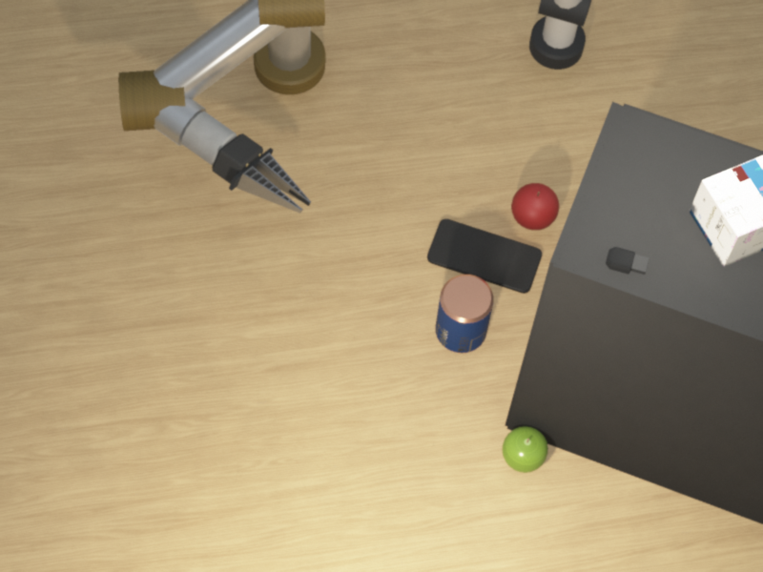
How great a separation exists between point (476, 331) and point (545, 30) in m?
0.533

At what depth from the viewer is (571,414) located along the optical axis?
218.5 centimetres

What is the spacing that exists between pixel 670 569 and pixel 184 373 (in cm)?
72.0

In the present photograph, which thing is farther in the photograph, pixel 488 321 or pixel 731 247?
pixel 488 321

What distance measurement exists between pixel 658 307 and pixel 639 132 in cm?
22.5

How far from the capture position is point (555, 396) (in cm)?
215.6

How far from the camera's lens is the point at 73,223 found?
2428 mm

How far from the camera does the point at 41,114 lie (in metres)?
2.508

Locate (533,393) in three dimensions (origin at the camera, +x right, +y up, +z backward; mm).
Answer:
(199, -141, -2174)

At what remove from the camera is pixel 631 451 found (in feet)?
7.267

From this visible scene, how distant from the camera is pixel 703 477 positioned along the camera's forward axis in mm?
2199

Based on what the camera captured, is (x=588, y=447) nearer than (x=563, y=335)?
No

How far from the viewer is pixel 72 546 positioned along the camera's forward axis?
221.1cm

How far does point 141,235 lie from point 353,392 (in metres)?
0.395

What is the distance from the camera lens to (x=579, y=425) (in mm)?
2207

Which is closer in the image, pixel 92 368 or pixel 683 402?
pixel 683 402

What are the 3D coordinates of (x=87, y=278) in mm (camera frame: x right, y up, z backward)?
(-424, 10, -2389)
